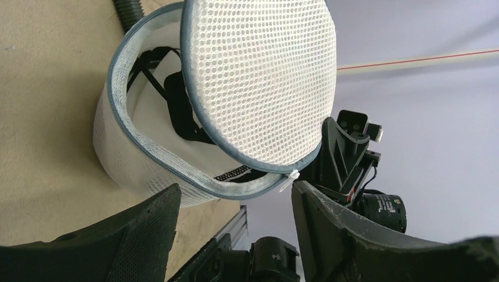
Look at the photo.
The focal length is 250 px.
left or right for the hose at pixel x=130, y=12 left
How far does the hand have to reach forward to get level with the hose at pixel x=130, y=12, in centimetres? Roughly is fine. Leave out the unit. 19
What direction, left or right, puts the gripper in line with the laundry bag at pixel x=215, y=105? left
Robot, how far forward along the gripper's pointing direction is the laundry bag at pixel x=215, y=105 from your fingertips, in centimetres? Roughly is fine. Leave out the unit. 4
